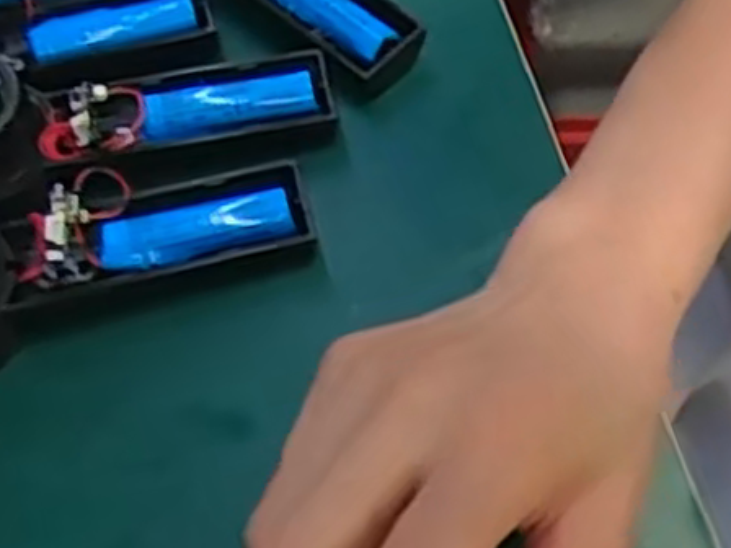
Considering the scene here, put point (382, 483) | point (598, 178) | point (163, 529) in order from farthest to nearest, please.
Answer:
point (163, 529)
point (598, 178)
point (382, 483)

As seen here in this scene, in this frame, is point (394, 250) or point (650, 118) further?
point (394, 250)

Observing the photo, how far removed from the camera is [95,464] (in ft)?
1.28

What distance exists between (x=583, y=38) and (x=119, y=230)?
102.6 centimetres

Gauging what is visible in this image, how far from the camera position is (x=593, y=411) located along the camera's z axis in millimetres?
277

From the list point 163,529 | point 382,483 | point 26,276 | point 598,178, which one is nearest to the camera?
point 382,483

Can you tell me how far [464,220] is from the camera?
1.370ft

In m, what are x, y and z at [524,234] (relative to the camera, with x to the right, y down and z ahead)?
(0.048, -0.012, 0.329)

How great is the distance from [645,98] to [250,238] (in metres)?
0.15

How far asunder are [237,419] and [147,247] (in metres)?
0.07

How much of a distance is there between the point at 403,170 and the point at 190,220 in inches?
3.36

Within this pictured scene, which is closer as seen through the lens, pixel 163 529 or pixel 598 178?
pixel 598 178

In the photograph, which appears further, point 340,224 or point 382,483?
point 340,224

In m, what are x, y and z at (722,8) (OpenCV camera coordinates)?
(0.128, -0.095, 0.374)

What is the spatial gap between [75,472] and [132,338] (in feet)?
0.16

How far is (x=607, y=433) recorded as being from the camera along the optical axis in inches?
10.92

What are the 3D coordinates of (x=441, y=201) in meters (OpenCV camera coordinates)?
(0.030, -0.028, 0.425)

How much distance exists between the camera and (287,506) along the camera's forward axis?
265 millimetres

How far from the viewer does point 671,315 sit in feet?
1.02

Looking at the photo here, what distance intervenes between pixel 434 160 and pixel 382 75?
1.72 inches

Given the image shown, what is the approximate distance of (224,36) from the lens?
0.46 metres

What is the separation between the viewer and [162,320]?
1.347 feet

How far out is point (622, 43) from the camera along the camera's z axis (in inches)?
51.89
